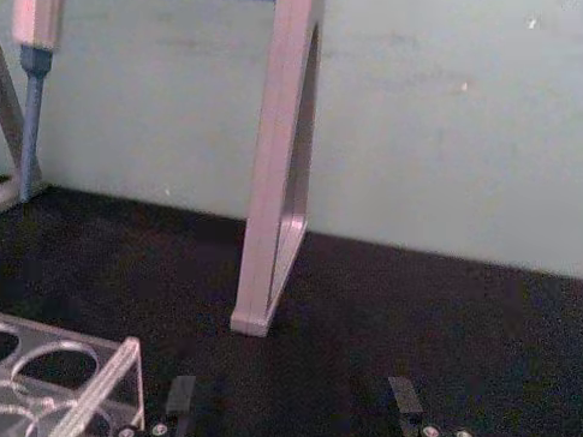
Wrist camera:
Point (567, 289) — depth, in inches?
17 in.
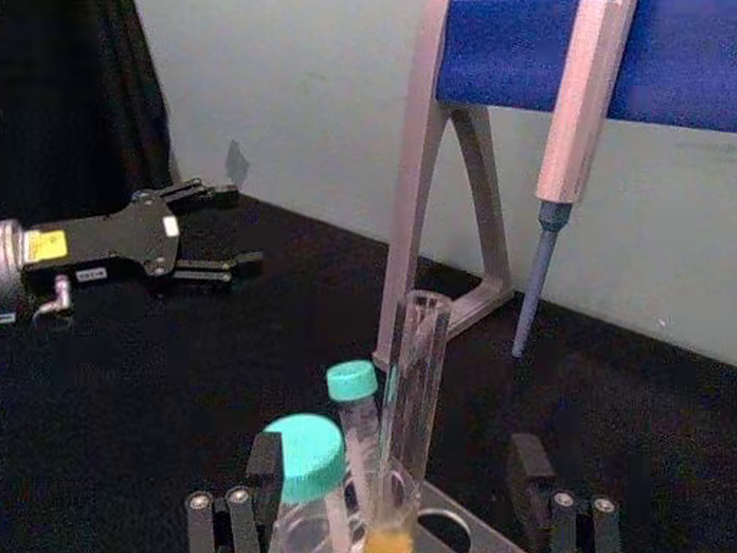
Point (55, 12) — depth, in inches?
34 in.
